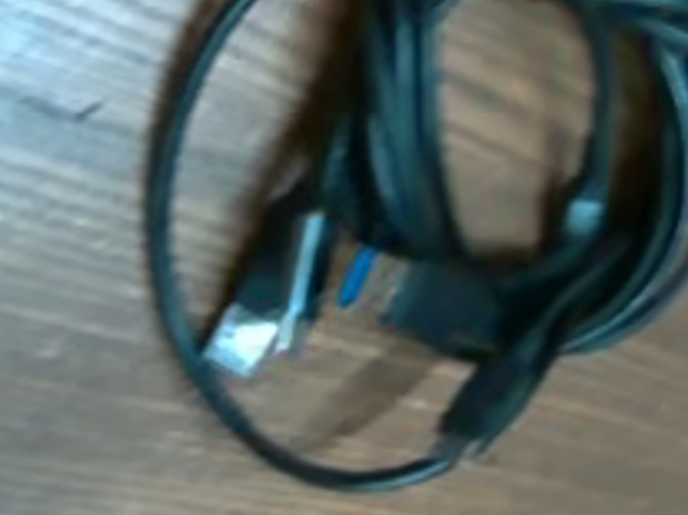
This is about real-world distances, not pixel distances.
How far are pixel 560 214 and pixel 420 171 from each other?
0.051 metres

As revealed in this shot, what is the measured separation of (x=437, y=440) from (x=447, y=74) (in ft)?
0.296

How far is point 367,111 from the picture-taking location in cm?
24.1

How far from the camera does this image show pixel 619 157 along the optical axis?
0.282m

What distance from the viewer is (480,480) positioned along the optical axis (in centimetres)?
28.2

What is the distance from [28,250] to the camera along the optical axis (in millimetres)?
218

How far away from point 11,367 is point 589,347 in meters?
0.148

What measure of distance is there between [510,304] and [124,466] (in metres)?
0.102

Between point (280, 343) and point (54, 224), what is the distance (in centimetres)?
5.7

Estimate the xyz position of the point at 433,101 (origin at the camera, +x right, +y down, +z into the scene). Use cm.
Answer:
(2.1, -3.4, 24.9)

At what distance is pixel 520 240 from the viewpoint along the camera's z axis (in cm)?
27.5

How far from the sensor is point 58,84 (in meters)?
0.216

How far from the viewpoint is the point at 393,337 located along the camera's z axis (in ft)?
0.859

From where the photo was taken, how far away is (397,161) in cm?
24.2

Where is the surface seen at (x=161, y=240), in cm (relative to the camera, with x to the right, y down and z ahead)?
(-3.7, -0.3, 22.8)

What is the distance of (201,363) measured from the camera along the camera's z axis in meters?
0.237

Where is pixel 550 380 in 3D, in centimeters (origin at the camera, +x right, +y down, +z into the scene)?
(5.6, 3.3, 28.7)
